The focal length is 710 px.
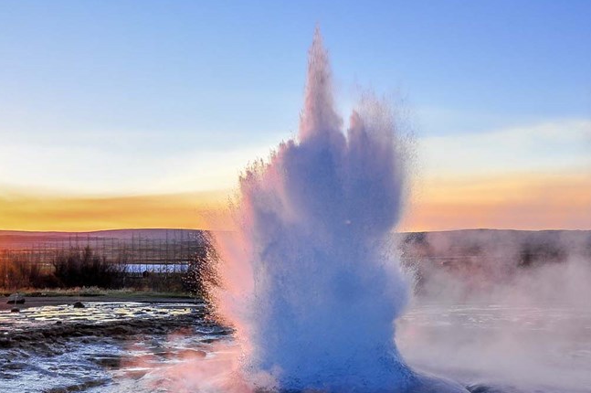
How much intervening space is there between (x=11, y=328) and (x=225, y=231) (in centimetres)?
910

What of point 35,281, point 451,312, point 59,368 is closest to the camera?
point 59,368

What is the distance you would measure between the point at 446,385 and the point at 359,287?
1.77m

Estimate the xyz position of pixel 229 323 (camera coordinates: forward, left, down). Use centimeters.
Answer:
(1264, 119, 228)

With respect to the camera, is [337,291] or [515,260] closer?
[337,291]

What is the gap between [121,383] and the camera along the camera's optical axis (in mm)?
10948

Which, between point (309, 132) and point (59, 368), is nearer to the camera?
point (309, 132)

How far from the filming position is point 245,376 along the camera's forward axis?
9.90 metres

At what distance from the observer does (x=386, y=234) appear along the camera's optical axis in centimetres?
1037

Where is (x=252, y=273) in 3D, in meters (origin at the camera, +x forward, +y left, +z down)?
(10.30, 0.63, 1.13)

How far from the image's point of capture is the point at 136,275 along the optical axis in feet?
134

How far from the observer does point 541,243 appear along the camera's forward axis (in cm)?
6672

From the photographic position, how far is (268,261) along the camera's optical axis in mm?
10097

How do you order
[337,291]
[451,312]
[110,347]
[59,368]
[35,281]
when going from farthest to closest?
[35,281] > [451,312] > [110,347] > [59,368] > [337,291]

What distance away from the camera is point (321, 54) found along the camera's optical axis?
35.9 ft

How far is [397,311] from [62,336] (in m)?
9.59

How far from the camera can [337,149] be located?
10.2 meters

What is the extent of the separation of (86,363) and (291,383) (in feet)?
17.9

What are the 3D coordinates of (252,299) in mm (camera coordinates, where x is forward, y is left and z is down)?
(10159, 623, 1487)

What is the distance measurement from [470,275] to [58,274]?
2219 cm

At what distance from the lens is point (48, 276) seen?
3778cm

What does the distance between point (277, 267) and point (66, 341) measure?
8.05m
